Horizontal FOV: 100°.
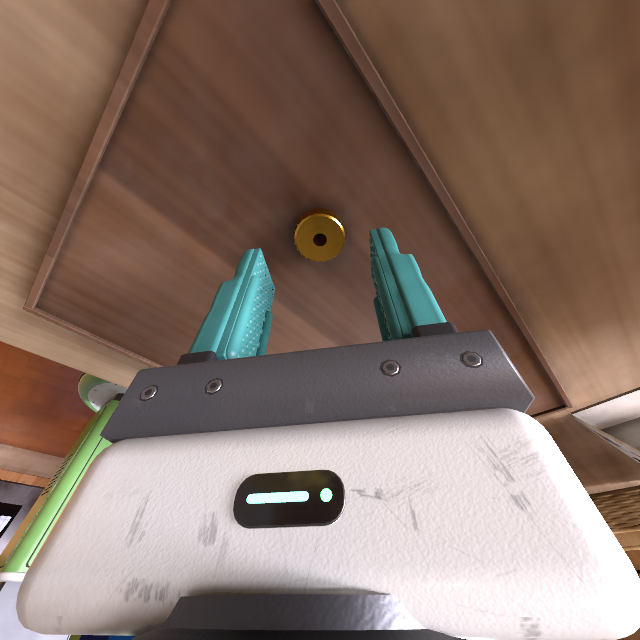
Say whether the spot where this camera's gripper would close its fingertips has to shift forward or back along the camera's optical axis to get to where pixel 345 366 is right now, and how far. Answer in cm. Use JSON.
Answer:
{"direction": "back", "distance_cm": 8.6}

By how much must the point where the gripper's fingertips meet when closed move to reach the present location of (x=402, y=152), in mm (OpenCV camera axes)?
(47, -62, 1)

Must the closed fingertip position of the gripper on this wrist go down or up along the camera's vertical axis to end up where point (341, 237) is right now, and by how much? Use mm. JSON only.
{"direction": "up", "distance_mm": 19}

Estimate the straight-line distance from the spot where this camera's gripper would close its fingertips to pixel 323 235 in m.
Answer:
0.041

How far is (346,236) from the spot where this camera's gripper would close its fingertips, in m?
0.047

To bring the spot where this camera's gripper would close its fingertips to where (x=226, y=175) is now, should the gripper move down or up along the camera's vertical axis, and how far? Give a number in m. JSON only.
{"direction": "up", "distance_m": 0.053}

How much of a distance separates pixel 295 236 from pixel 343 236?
0.099ft

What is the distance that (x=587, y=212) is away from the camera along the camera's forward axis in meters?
0.181

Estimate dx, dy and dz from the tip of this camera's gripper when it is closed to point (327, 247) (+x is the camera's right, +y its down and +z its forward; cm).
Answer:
(0.6, -1.4, 2.3)

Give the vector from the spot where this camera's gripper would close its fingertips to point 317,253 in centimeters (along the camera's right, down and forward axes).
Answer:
(-0.1, -1.1, 2.5)

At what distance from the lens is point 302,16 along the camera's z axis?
4.58 inches

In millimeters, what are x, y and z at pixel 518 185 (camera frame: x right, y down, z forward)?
(126, -85, 170)

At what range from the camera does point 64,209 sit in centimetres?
16.8

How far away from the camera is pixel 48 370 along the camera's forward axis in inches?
63.41

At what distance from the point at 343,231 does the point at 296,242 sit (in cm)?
3.0

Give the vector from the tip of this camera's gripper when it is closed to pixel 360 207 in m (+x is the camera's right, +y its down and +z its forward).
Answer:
(0.027, -0.039, 0.021)

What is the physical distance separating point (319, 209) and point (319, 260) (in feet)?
0.104

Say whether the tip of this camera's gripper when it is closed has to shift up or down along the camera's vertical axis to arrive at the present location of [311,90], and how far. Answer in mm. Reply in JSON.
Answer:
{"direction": "up", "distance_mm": 81}

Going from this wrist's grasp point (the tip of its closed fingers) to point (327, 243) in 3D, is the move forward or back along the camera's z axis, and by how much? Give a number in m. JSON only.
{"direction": "forward", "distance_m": 0.021}

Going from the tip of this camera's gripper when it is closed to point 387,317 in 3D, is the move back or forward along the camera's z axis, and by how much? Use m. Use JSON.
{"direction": "back", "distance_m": 0.059}
